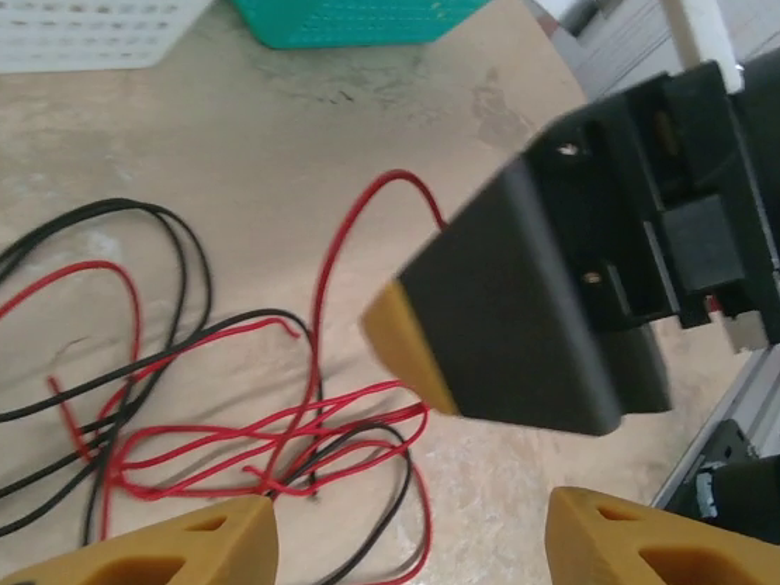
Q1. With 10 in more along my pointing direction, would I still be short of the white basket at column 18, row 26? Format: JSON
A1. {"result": false}

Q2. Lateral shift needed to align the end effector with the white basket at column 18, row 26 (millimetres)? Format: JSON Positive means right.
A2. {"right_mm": -165}

